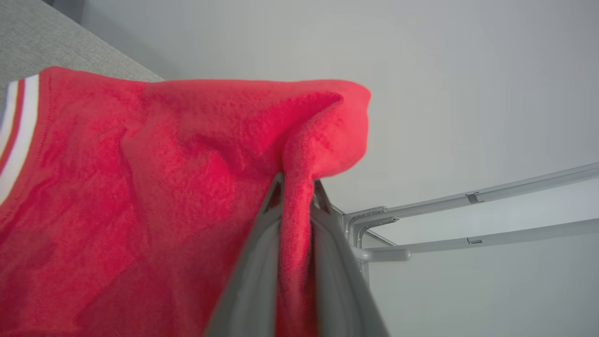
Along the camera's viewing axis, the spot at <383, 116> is 526 mm out.
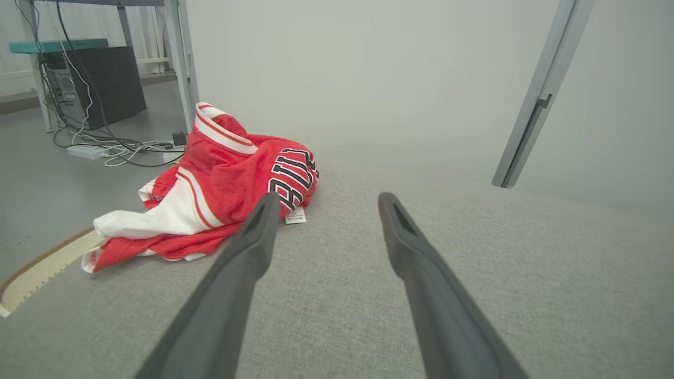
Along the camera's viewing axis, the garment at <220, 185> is 275 mm out.
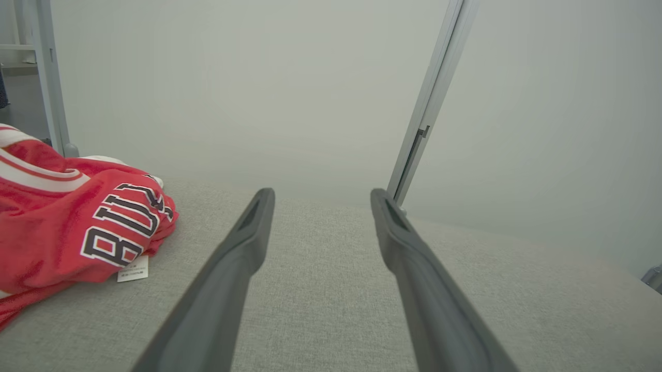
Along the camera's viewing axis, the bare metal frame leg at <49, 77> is 660 mm out.
